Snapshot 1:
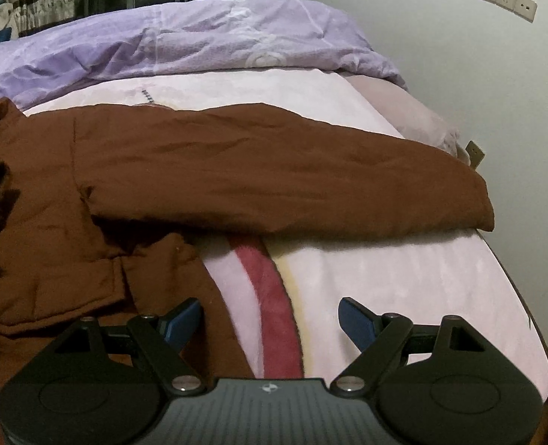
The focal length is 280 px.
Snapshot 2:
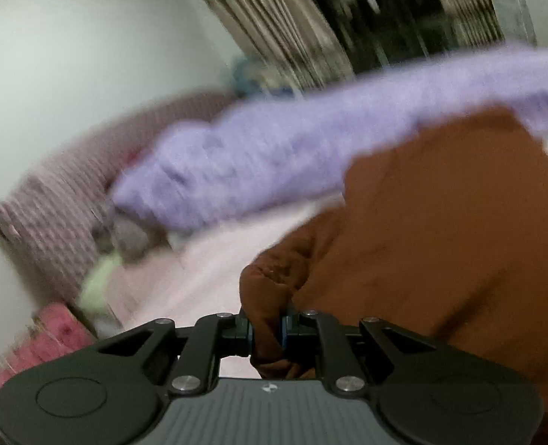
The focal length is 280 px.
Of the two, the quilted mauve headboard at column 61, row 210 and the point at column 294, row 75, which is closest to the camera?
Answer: the quilted mauve headboard at column 61, row 210
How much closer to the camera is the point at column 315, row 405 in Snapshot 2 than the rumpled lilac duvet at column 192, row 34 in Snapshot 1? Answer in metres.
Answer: 0.370 metres
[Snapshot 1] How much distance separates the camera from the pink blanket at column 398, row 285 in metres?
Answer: 0.201 metres
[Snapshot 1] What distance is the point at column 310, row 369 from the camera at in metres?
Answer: 0.151 metres
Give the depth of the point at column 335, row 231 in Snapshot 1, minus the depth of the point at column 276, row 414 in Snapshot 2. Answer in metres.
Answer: 0.166 metres
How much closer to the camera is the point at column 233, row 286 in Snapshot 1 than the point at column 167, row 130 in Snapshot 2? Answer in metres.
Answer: 1.206 metres
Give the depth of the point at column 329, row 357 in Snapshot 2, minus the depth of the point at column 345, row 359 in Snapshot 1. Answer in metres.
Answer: -0.091 metres
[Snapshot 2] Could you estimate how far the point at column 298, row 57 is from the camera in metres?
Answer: 2.031 metres
